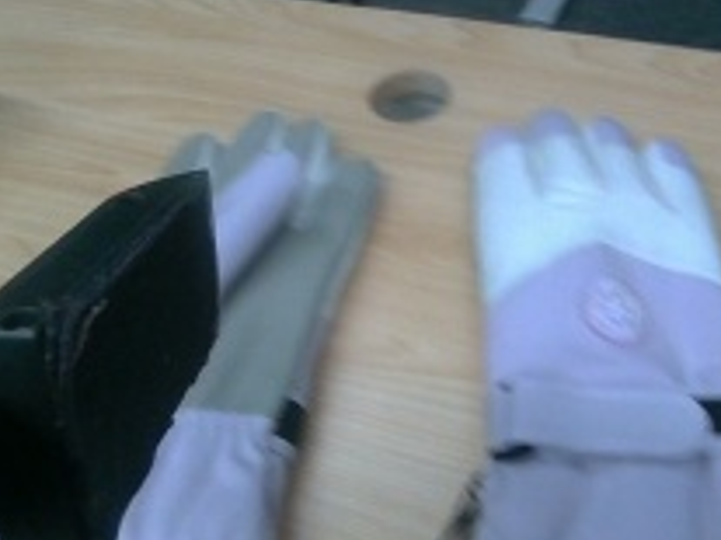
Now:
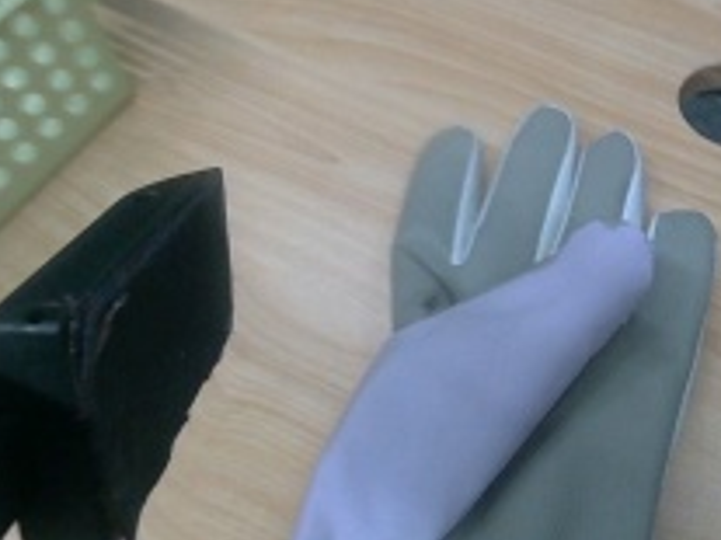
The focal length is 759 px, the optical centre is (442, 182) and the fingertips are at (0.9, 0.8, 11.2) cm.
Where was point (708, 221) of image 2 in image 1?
[373, 165]
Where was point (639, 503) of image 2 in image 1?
[297, 322]
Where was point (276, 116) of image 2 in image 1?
[70, 152]
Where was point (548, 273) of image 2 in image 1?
[229, 188]
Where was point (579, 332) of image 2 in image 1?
[247, 222]
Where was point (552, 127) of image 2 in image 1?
[263, 122]
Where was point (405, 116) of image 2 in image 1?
[169, 137]
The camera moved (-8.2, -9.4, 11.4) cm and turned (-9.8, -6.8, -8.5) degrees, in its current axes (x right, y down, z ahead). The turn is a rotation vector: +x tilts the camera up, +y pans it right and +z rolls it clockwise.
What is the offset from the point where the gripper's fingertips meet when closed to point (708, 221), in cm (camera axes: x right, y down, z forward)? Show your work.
Same point in image 1: (373, 165)
Lens distortion: small
Without the rotation = (373, 165) rotated by (9.8, 6.8, 8.5) degrees = (476, 30)
Parallax in x = 476 − 708 = -232 px
Pixels from centre = 476 − 442 = 34 px
Depth = (focal length × move right − pixels from centre × move ahead) ÷ parallax = (759 × (-8.2) − 34 × 11.4) ÷ (-232) = (-6223.8 − 387.6) ÷ (-232) = -6611.4 ÷ (-232) = 28.5 cm
Right of the camera = (x − centre x) × depth ÷ focal length = (708 − 442) × 28.5 ÷ 759 = 10.0 cm
Down from the camera = (y − centre y) × depth ÷ focal length = (221 − 182) × 28.5 ÷ 759 = 1.5 cm
Offset = (right, down, depth) − fingertips = (10.0, 1.5, 28.5) − (0.9, 0.8, 11.2) = (9.1, 0.7, 17.3) cm
Would closing now pinch that exact spot? no
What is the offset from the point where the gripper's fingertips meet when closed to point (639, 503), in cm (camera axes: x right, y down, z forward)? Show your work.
Same point in image 1: (297, 322)
Lens distortion: small
Without the rotation = (297, 322) rotated by (9.8, 6.8, 8.5) degrees = (381, 174)
Parallax in y = 174 − 503 = -329 px
Pixels from centre = 174 − 182 = -8 px
Depth = (focal length × move down − pixels from centre × move ahead) ÷ parallax = (759 × (-9.4) − (-8) × 11.4) ÷ (-329) = (-7134.6 − (-91.2)) ÷ (-329) = -7043.4 ÷ (-329) = 21.4 cm
Right of the camera = (x − centre x) × depth ÷ focal length = (639 − 442) × 21.4 ÷ 759 = 5.6 cm
Down from the camera = (y − centre y) × depth ÷ focal length = (503 − 182) × 21.4 ÷ 759 = 9.1 cm
Offset = (right, down, depth) − fingertips = (5.6, 9.1, 21.4) − (0.9, 0.8, 11.2) = (4.7, 8.3, 10.2) cm
Would closing now pinch that exact spot? no
